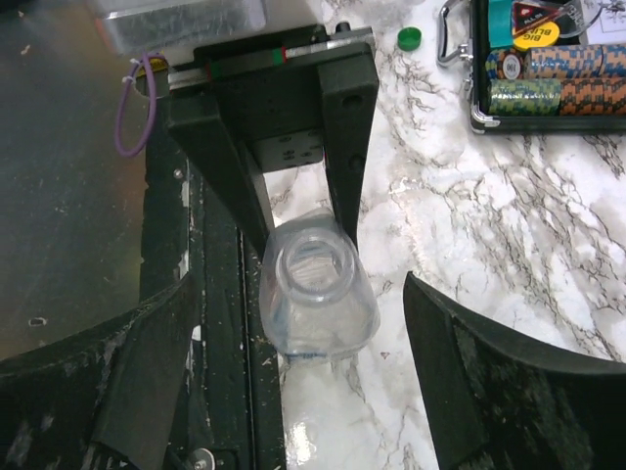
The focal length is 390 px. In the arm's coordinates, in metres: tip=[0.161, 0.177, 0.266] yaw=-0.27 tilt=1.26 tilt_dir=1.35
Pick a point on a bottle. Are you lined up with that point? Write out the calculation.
Bottle: at (320, 315)
Going straight down, the gripper lands at: (301, 289)
Offset right in the image ≈ 0.007 m
Offset up in the image ≈ -0.009 m
Image right, in the arm's axes = (cos(yaw), sin(yaw)) = (cos(-0.27), sin(-0.27)) = (0.964, -0.267)
Image up, in the arm's axes = (-sin(yaw), cos(yaw)) = (0.267, 0.964)
Move = offset right · image right + offset up · image up = 0.007 · (0.964, -0.267) + (-0.009) · (0.267, 0.964) = (0.004, -0.011) m
New position = tip + move = (0.161, 0.177) + (0.004, -0.011) = (0.165, 0.166) m
Distance to move = √(0.004² + (-0.011)²) = 0.012 m
Lined up (within 0.02 m)? 0.012 < 0.02, so yes
